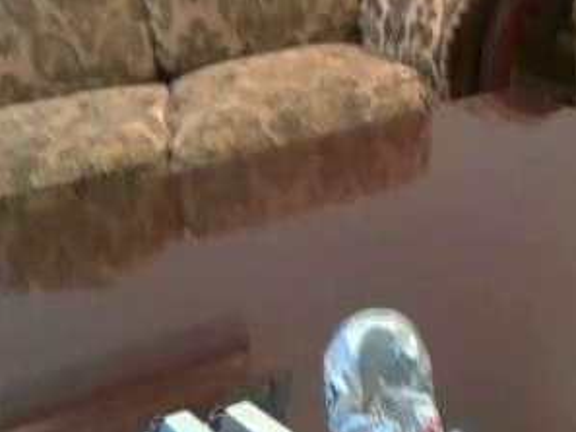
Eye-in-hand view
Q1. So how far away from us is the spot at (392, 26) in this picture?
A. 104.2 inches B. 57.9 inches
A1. B.

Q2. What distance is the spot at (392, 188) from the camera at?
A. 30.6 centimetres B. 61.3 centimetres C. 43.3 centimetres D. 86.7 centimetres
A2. B.

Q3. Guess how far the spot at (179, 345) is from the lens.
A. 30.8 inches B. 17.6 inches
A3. B.

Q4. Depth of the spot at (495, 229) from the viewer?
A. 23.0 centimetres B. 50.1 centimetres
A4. B.

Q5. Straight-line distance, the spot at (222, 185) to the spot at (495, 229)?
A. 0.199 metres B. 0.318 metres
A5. B.

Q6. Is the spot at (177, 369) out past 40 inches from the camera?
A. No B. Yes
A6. A.

